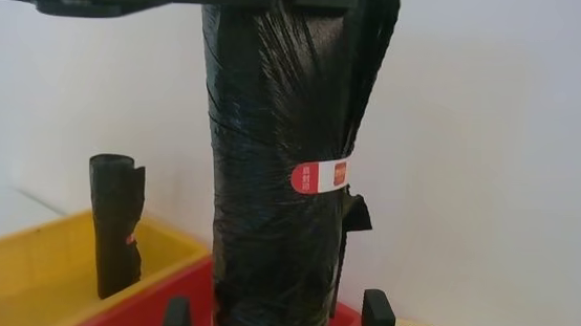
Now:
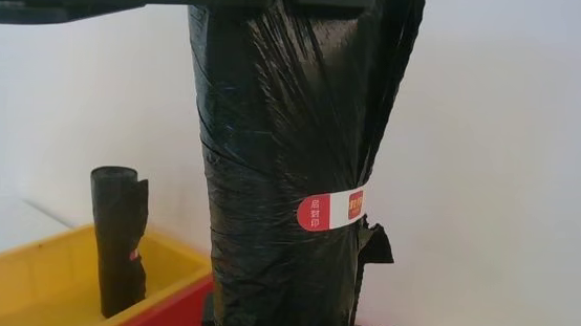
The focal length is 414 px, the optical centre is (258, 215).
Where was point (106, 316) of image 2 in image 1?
[102, 296]
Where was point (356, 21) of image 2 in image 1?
[341, 19]
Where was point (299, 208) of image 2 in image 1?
[293, 173]
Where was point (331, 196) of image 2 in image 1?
[320, 164]
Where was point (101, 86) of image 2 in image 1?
[96, 77]
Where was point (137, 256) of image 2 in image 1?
[133, 240]
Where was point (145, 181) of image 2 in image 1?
[142, 168]
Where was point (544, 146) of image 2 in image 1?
[512, 134]
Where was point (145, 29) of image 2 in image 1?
[140, 22]
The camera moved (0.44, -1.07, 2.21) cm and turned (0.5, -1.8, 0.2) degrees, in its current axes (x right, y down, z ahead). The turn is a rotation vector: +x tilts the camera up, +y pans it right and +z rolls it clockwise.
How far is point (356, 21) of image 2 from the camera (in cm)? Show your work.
Same point in image 1: (341, 19)
Lens distortion: small
With the camera's turn undone = (341, 19) rotated by (-0.5, 1.8, -0.2) degrees = (354, 22)
Disparity in x = 354 - 356 = -2 px, too small to triangulate
Depth by eye ≈ 9.4 cm
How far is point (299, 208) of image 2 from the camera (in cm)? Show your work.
Same point in image 1: (293, 173)
Lens distortion: small
With the camera's turn undone = (293, 173) rotated by (-0.5, 1.8, -0.2) degrees = (306, 176)
Disparity in y = 176 - 208 = -32 px
Pixels from centre = 176 - 215 = -39 px
Depth = (focal length · move down - pixels from centre · move ahead) / disparity = (414 · (-1.07) - (-39) · 2.21) / (-32) = (-442.98 - (-86.19)) / (-32) = -356.79 / (-32) = 11.1 cm
